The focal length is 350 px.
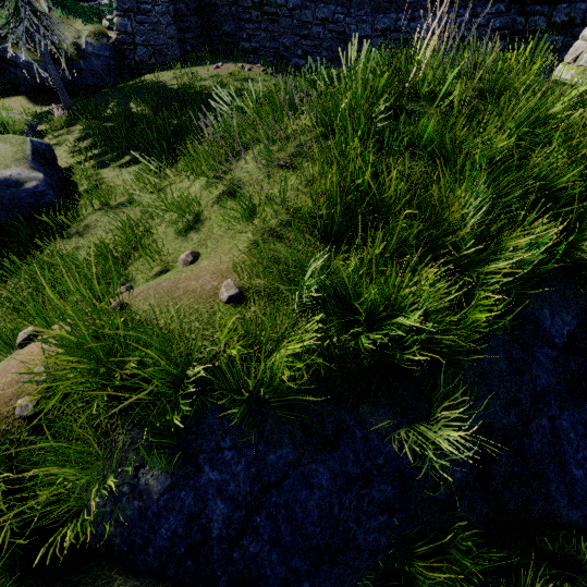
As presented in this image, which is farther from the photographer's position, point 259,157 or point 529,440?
point 259,157

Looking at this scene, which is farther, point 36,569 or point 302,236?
point 302,236

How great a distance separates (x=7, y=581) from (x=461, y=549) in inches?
167

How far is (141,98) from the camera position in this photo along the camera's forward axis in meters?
13.2

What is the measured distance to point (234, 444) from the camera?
3230mm

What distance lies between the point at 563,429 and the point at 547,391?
48 centimetres

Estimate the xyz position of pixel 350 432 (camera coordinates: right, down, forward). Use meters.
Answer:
(0.56, 1.39, 3.59)

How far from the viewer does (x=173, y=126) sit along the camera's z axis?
10.8m

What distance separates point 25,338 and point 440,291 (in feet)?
15.2

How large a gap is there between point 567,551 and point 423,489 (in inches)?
68.3

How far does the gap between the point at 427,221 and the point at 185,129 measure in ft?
27.2

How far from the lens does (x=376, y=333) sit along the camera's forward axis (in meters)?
3.81

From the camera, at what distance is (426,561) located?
358 cm

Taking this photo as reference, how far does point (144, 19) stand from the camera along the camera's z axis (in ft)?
51.1

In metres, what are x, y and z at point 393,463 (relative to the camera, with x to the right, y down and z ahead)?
(1.03, 1.77, 3.76)

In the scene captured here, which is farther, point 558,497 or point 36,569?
point 558,497

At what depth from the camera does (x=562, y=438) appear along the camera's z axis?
14.2 feet

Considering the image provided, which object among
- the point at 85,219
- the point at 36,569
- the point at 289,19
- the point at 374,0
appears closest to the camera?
the point at 36,569

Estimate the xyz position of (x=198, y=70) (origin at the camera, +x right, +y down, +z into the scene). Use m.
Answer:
(-4.28, -10.03, 15.10)

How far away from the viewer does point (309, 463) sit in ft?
11.3

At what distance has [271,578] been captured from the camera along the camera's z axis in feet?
11.7

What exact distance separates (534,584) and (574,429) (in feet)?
5.65

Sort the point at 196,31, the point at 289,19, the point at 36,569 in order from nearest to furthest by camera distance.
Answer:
the point at 36,569, the point at 289,19, the point at 196,31
